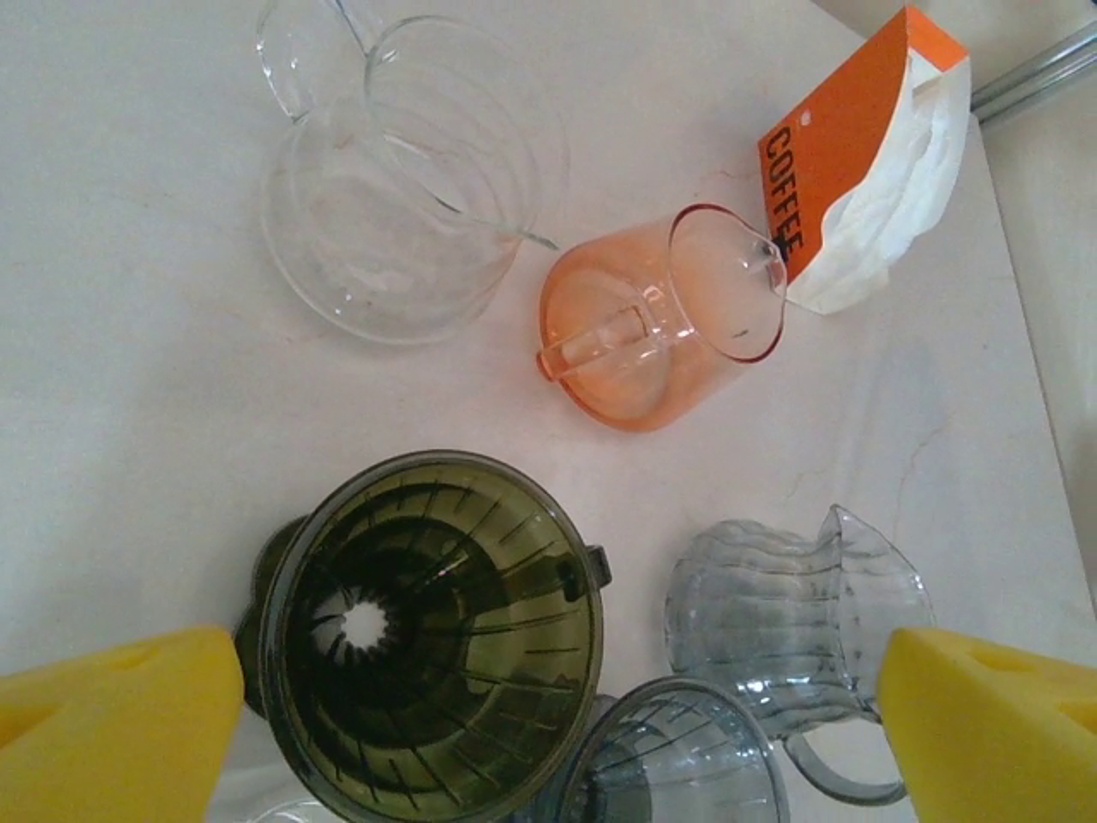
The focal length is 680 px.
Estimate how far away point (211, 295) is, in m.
0.26
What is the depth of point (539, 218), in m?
0.36
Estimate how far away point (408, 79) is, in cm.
33.3
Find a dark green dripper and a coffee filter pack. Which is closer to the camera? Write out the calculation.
Dark green dripper: pixel (429, 626), depth ≈ 25.4 cm
Coffee filter pack: pixel (866, 163), depth ≈ 39.6 cm
Compare the depths: 25.4 < 39.6
Answer: dark green dripper
